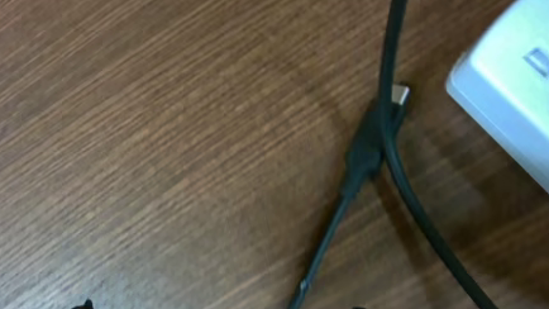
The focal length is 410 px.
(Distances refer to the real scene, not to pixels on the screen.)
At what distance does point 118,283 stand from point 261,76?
0.096 meters

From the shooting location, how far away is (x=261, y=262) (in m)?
0.145

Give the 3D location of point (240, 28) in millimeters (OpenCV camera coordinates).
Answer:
(-13, -49, 161)

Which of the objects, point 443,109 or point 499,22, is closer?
point 499,22

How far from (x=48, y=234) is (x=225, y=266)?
76 mm

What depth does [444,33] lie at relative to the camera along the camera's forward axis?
0.152 m

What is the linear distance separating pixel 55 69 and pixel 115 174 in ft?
0.184

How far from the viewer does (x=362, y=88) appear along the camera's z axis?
15.2 cm

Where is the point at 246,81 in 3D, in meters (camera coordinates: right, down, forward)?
(-0.011, -0.027, 0.157)

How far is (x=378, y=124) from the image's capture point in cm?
14.8

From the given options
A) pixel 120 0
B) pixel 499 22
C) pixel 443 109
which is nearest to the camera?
pixel 499 22

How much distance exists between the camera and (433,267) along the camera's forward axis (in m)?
0.139

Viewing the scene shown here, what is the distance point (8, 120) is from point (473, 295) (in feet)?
0.625

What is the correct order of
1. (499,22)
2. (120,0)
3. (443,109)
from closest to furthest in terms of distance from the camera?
(499,22), (443,109), (120,0)

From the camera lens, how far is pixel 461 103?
0.142 m

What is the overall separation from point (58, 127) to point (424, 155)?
0.142 m

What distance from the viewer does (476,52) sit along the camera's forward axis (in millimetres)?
125

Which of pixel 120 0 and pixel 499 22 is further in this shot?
pixel 120 0

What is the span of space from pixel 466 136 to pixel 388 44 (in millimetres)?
40

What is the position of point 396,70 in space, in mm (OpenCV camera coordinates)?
(42, -29, 152)

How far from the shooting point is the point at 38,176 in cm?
16.1

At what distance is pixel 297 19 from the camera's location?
15.9cm
